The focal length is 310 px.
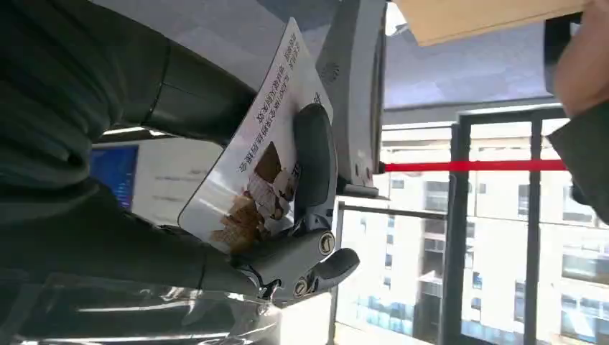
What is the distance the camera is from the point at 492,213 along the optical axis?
3062mm

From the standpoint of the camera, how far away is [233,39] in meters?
2.117

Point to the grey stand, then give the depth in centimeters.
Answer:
(351, 93), 127.2 centimeters

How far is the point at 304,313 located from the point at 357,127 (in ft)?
8.626

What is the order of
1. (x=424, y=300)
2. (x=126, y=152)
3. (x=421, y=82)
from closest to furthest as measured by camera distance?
(x=421, y=82) < (x=424, y=300) < (x=126, y=152)

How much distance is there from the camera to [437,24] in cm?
50.7

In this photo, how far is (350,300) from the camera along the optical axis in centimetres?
382.5

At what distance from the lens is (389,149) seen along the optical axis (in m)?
4.093

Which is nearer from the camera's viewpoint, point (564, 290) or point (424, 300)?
point (564, 290)

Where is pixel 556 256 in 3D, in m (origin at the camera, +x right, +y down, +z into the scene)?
(2.250, 0.737, 2.755)

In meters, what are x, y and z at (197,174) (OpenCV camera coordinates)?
(-1.386, -0.006, 3.988)

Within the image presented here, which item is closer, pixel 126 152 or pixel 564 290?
pixel 564 290

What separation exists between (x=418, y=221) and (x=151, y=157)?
385.6 cm

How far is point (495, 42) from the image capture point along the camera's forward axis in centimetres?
190.5

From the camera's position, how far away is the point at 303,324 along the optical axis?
3294 millimetres

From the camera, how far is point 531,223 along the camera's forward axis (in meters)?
2.847

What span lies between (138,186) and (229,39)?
3.484m

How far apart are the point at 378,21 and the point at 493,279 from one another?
8.974 feet
